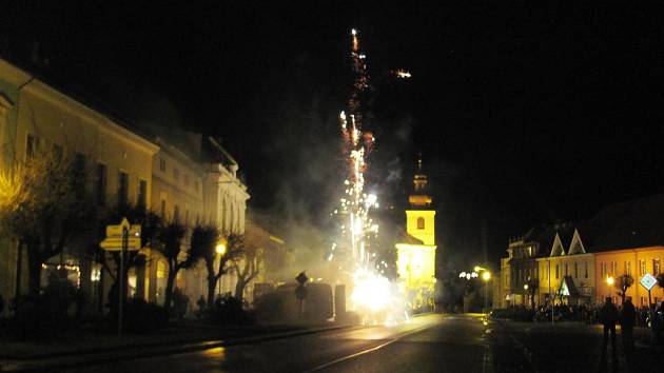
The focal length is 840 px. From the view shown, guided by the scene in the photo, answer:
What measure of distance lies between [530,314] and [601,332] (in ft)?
63.1

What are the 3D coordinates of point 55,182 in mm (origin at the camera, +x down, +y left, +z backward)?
(-118, 8836, -26844)

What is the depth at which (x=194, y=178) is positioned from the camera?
53344mm

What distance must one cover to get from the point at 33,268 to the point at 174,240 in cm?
1111

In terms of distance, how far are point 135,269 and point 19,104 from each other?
13427 mm

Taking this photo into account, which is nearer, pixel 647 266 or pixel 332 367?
pixel 332 367

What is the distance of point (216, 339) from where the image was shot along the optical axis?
29.7 m

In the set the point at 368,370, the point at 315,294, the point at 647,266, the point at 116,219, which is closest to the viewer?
the point at 368,370

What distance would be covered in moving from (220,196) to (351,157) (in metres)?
10.3

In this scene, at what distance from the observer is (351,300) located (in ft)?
217

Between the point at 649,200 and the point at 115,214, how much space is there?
184 feet

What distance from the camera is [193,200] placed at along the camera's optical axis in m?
53.0

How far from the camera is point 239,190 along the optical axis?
6391 cm

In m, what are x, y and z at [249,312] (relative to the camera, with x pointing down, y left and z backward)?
(6.07, 3.99, -40.50)

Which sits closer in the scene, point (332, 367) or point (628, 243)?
point (332, 367)

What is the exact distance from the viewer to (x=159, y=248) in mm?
38594

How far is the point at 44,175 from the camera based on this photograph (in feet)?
85.9

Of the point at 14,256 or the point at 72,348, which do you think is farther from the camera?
the point at 14,256

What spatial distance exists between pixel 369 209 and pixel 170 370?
181ft

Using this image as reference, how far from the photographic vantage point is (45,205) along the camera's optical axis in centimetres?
2638

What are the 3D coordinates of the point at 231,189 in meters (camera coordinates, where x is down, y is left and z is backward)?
(0.19, 7.24, -60.44)

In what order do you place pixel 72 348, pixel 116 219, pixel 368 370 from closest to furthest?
pixel 368 370, pixel 72 348, pixel 116 219

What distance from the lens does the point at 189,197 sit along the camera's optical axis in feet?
170
